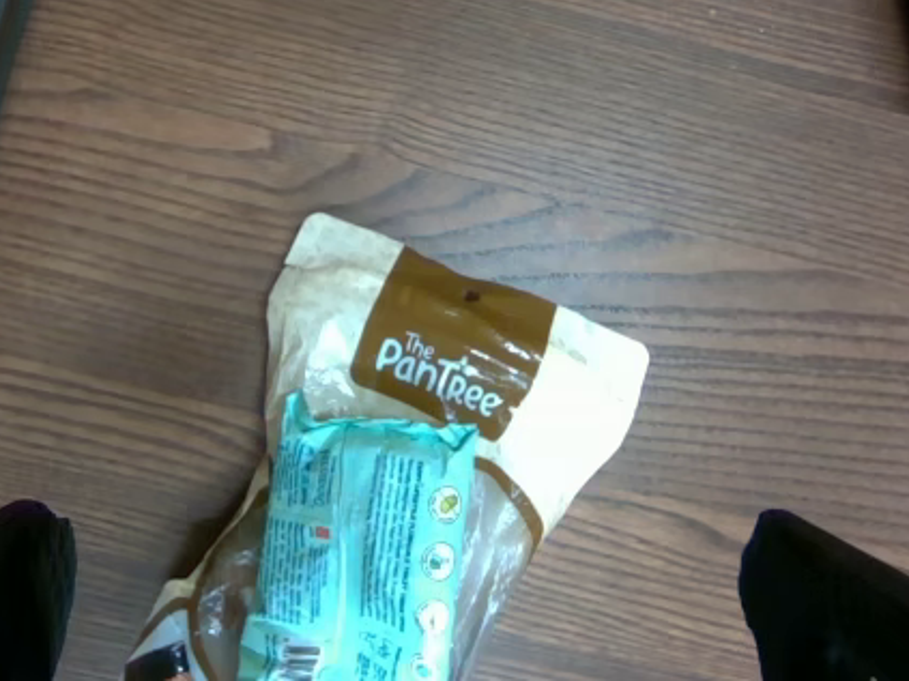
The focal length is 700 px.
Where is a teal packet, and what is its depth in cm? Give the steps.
Pixel: (353, 615)
Edges: (265, 536), (460, 557)
Apparent size = sqrt((460 - 265)^2 + (557 - 536)^2) = 196 px
Real size: about 6.9 cm
Depth = focal length * real size / apparent size = 700 * 6.9 / 196 = 24.6 cm
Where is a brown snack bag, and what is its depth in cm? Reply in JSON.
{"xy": [409, 340], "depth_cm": 27.1}
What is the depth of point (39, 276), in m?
0.298
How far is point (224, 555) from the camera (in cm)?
26.4
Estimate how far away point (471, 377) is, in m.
0.269
